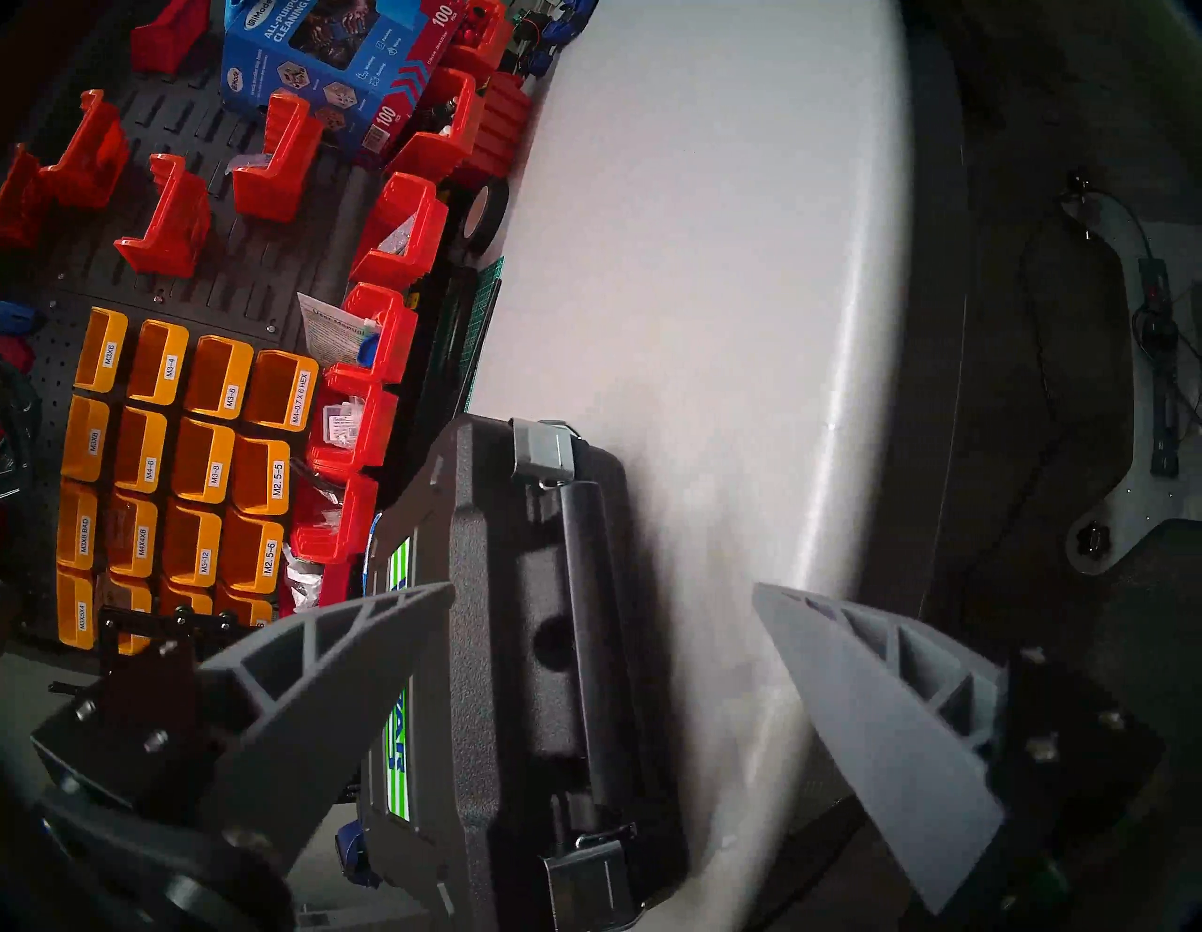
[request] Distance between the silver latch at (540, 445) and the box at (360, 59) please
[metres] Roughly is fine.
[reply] Looks like 0.52 m.
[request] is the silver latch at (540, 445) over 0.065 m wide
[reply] no
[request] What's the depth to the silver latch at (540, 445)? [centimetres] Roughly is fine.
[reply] 23 cm.
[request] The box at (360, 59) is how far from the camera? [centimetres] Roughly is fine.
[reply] Its depth is about 40 cm.
